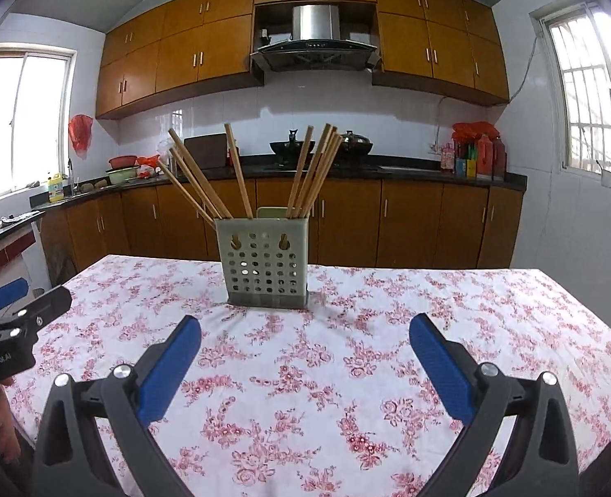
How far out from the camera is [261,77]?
5.381 ft

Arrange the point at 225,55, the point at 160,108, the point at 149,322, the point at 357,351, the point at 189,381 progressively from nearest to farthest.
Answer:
the point at 189,381 → the point at 357,351 → the point at 149,322 → the point at 225,55 → the point at 160,108

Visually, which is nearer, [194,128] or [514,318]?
[514,318]

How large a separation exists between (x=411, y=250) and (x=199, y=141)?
6.147 ft

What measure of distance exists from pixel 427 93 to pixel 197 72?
1.840 meters

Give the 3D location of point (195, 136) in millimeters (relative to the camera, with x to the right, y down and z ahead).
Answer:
(-966, -985, 1921)

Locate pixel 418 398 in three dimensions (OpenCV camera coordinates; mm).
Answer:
(119, 158, 213)

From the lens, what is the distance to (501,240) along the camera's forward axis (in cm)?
145.8

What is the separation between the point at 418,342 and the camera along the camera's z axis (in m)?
0.102

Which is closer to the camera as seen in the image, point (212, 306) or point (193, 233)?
point (212, 306)

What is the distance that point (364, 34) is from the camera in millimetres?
1511

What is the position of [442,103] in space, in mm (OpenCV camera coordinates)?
(1167, -1236, 1664)

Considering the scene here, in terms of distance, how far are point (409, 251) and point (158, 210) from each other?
1749 millimetres

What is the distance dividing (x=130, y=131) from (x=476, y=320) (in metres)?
2.914

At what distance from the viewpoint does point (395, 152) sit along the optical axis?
1856 mm

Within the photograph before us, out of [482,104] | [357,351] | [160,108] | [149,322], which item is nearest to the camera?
[357,351]

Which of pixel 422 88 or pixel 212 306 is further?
pixel 422 88

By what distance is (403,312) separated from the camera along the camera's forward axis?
1.206 ft

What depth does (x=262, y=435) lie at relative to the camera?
0.182 metres

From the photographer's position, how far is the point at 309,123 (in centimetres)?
183.7

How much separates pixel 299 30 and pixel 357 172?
117.7 cm

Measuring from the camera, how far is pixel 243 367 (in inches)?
10.39

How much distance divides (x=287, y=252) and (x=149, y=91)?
6.815 ft
